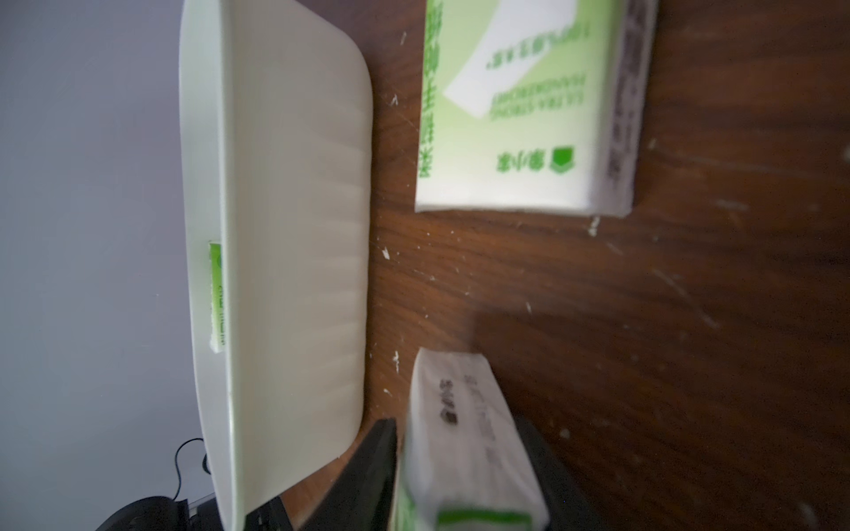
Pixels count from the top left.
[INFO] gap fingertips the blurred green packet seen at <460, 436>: 1.1 inches
